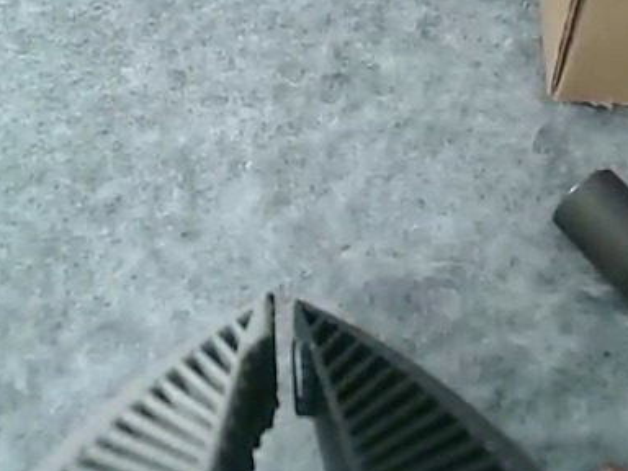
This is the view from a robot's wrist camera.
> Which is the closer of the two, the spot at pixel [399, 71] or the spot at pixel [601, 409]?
The spot at pixel [601, 409]
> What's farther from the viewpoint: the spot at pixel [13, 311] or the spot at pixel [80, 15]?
The spot at pixel [80, 15]
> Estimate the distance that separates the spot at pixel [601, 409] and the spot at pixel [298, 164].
0.087 m
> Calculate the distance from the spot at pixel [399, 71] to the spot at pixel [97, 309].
0.094 m
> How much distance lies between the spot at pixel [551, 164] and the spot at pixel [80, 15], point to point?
0.136 m
